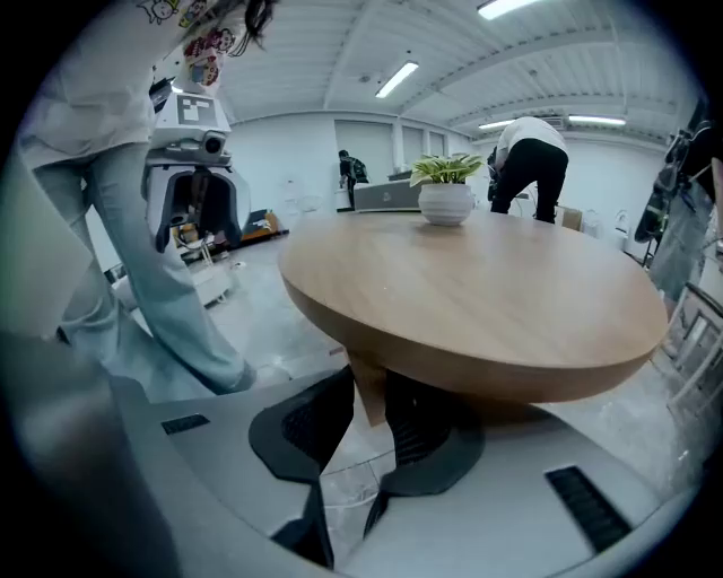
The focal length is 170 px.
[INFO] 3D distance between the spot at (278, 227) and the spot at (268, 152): 1.67 meters
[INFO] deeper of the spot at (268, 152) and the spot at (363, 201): The spot at (268, 152)
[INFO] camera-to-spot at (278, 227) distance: 3.44 meters
